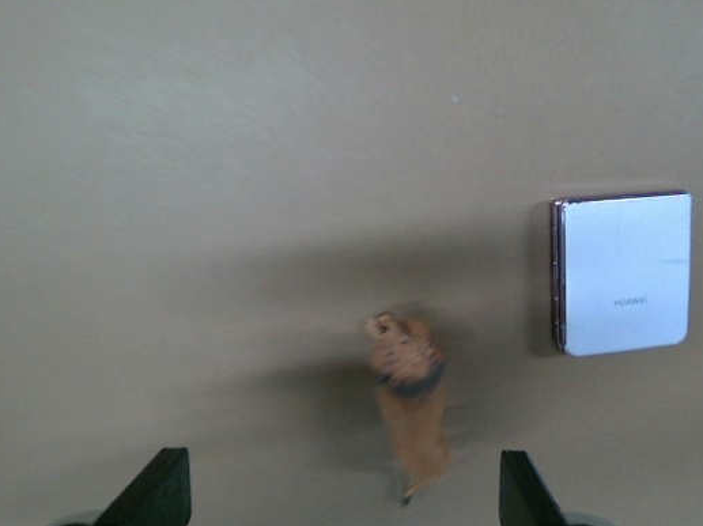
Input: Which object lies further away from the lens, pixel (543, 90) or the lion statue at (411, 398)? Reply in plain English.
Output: Of pixel (543, 90) and the lion statue at (411, 398), the one sitting further away is pixel (543, 90).
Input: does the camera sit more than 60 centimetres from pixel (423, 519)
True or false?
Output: false
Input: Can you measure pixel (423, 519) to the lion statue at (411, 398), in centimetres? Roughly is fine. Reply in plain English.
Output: Pixel (423, 519) and the lion statue at (411, 398) sit about 12 centimetres from each other.
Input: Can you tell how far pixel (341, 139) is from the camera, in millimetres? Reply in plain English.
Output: The distance from the camera to pixel (341, 139) is 265 millimetres.
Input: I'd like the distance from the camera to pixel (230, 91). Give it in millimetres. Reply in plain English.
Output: Pixel (230, 91) sits 258 millimetres from the camera.
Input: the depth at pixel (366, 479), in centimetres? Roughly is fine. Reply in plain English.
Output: Pixel (366, 479) appears at a camera distance of 30 centimetres.
